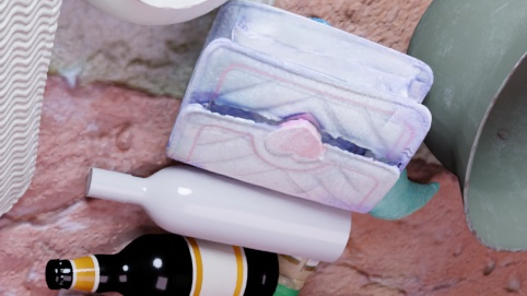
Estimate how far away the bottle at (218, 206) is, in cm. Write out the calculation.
Opposite edges: (89, 171), (347, 245)
Real size ≈ 20.0 cm
Size in pixels = √((347 − 89)² + (245 − 171)²) = 268 px
Focal length ≈ 1000 px
Depth = focal length × real size ÷ size in pixels = 1000 × 20.0 ÷ 268 = 74.6 cm
